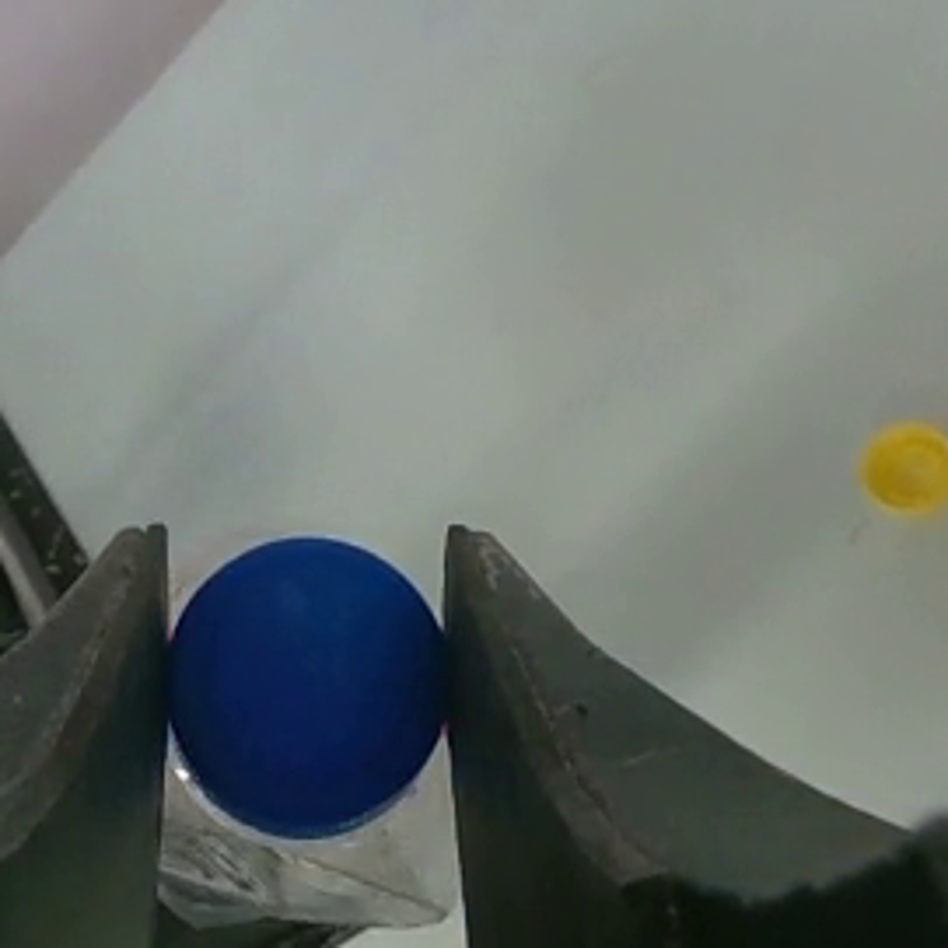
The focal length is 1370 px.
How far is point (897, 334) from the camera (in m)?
0.464
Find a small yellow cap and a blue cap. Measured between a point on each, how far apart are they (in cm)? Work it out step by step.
Small yellow cap: at (911, 463), depth: about 44.1 cm
Blue cap: at (302, 655), depth: about 12.9 cm
Offset across the image: about 19.2 cm
Depth offset = 44.1 - 12.9 = 31.2 cm
Total distance = sqrt(offset across the image^2 + depth offset^2) = sqrt(19.2^2 + 31.2^2) = 36.6 cm
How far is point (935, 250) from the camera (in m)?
0.468
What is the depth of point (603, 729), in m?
0.090
